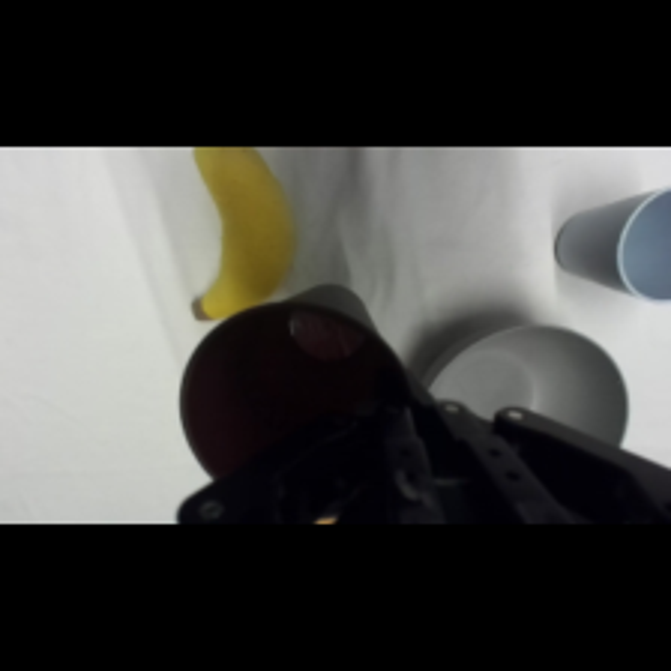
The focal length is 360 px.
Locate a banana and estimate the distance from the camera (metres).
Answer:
(247,226), 0.269 metres

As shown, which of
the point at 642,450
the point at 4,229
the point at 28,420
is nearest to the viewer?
the point at 4,229

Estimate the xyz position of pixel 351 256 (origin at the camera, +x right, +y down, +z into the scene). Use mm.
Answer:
(13, -74, 319)

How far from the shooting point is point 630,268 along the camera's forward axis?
0.299 meters

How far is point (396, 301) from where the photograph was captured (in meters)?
0.331

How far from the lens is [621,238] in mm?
245

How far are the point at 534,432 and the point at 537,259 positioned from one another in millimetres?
274

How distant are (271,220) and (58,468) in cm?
31.9

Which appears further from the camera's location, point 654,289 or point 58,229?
point 58,229

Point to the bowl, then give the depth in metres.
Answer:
(561,390), 0.335 metres

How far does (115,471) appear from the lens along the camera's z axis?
35.6 centimetres

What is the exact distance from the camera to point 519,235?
0.323m

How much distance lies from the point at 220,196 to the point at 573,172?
0.297m

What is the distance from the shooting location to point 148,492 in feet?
1.193

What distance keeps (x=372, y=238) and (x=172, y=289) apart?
181mm

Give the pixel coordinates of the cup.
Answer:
(277, 393)

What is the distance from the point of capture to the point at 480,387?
13.74 inches

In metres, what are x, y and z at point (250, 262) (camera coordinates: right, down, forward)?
(-0.067, -0.060, 0.278)

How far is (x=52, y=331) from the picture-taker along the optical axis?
320mm

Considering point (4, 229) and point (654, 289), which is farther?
point (4, 229)
